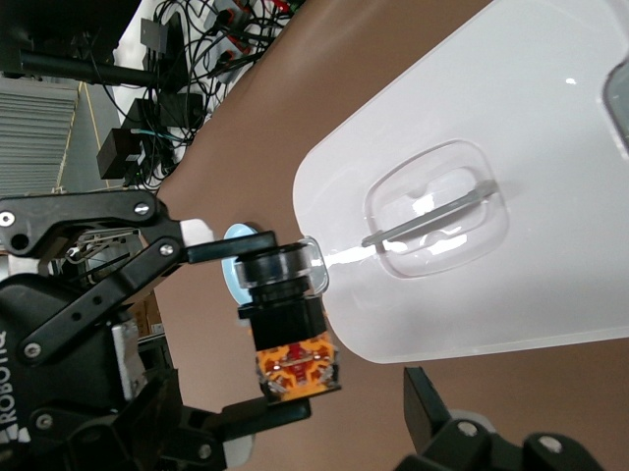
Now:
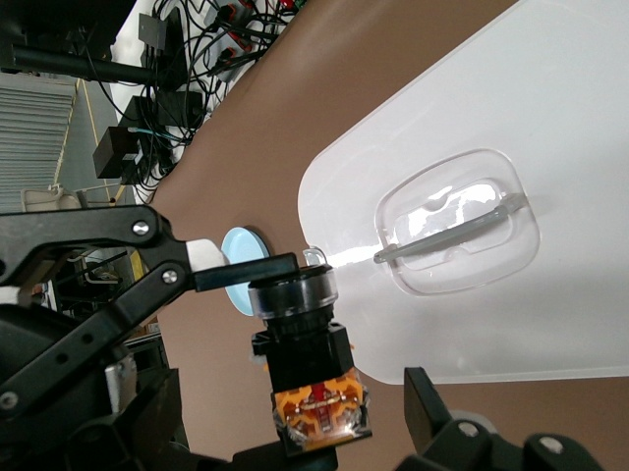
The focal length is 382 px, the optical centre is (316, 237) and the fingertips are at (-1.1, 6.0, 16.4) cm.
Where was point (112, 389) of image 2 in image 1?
[118, 344]
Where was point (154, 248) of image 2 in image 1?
[153, 226]
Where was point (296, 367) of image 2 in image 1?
[276, 329]
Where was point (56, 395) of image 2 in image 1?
[76, 348]
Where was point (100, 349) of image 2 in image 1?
[108, 309]
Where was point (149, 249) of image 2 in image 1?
[149, 227]
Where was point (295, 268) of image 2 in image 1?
[274, 243]
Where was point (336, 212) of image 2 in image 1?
[328, 203]
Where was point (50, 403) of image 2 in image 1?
[71, 354]
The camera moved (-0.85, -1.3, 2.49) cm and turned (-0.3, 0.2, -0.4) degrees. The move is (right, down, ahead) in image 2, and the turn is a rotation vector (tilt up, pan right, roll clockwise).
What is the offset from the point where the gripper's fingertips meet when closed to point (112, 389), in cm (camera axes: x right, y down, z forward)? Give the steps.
Match in image 1: (118, 344)
Lens distortion: small
Corrected for the turn = (118, 344) rotated by (0.3, -0.2, 0.4) degrees = (116, 341)
Disparity in y = 341 - 389 = -48 px
Pixels from centre = 341 - 237 = 104 px
Depth = (focal length * move down - pixels from centre * move ahead) / disparity = (382 * (-1.3) - 104 * 2.49) / (-48) = (-496.6 - 258.96) / (-48) = -755.56 / (-48) = 15.7 cm
Right of the camera: about -8.5 cm
Down from the camera: about 6.4 cm
Offset = (right, down, depth) - fingertips = (-8.5, 6.4, 15.7) - (-1.1, 6.0, 16.4) = (-7.4, 0.4, -0.7) cm
Between the fingers? no
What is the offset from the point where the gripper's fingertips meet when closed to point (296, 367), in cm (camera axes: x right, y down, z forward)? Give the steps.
Match in image 1: (276, 329)
Lens distortion: small
Corrected for the turn = (276, 329) rotated by (0.3, -0.2, 0.4) degrees = (274, 327)
Disparity in y = 327 - 367 = -40 px
Pixels from centre = 327 - 237 = 90 px
Depth = (focal length * move down - pixels from centre * move ahead) / disparity = (382 * (-1.3) - 90 * 2.49) / (-40) = (-496.6 - 224.1) / (-40) = -720.7 / (-40) = 18.0 cm
Right of the camera = (x - centre x) * depth / focal length = (296 - 316) * 18.0 / 382 = -0.9 cm
Down from the camera = (y - centre y) * depth / focal length = (367 - 237) * 18.0 / 382 = 6.1 cm
Offset = (right, down, depth) - fingertips = (-0.9, 6.1, 18.0) - (-1.1, 6.0, 16.4) = (0.2, 0.1, 1.6) cm
Between the fingers? no
